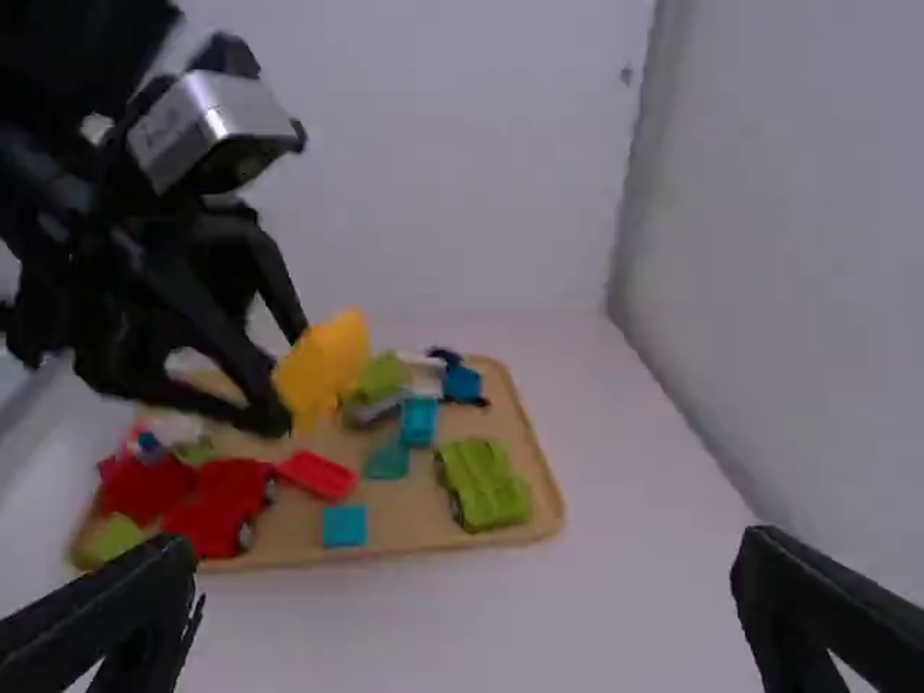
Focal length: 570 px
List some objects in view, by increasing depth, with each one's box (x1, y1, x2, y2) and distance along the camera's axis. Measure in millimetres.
1. green toy block: [75, 513, 144, 569], 401 mm
2. red toy block: [160, 497, 254, 559], 413 mm
3. red toy car: [162, 459, 277, 559], 419 mm
4. blue toy block: [322, 504, 368, 547], 425 mm
5. red toy car: [98, 455, 196, 527], 444 mm
6. red toy block: [196, 458, 276, 514], 450 mm
7. green toy car: [436, 437, 531, 533], 458 mm
8. wooden tray: [193, 357, 565, 570], 464 mm
9. red toy block: [277, 450, 358, 501], 479 mm
10. green toy block: [362, 440, 410, 481], 504 mm
11. green toy block: [351, 351, 410, 403], 544 mm
12. blue toy block: [400, 397, 439, 448], 546 mm
13. blue toy block: [443, 365, 482, 403], 591 mm

